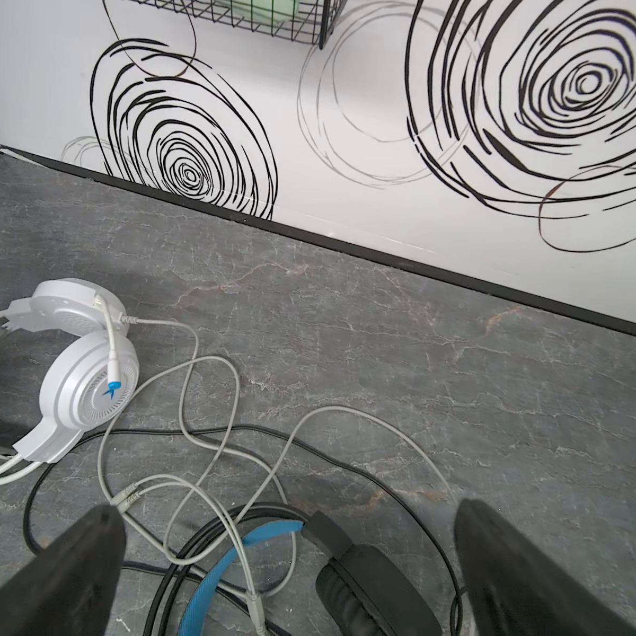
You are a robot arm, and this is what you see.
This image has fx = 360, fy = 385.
### An arrow in the image starts at the perforated ear cup at pixel (339, 599) and ends at the white headphones at pixel (89, 382). Ignoring vertical movement, which way does it point, right or left?
a) right
b) left
b

### Suppose a toss meant for the perforated ear cup at pixel (339, 599) hit the white headphones at pixel (89, 382) instead. Did it go wide to the left or right of the target, as seen by the camera?
a) left
b) right
a

